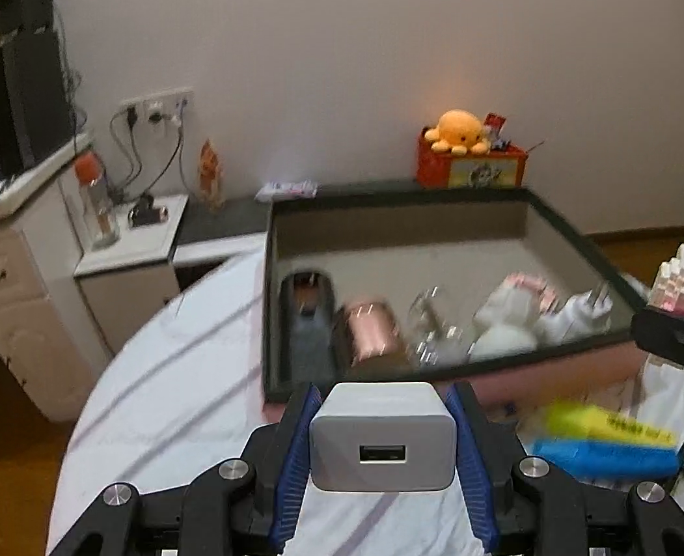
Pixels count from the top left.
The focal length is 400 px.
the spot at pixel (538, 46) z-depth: 117 centimeters
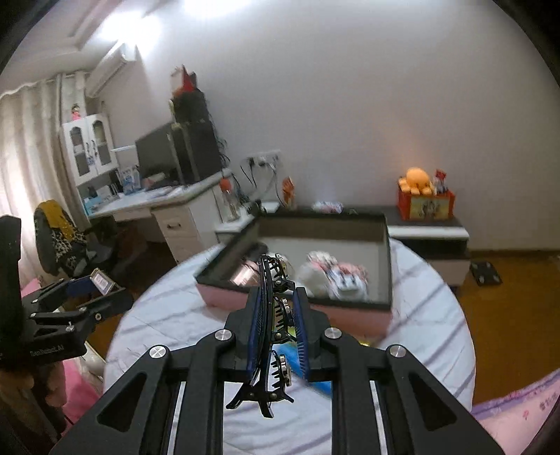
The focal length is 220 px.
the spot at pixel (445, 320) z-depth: 21 centimeters
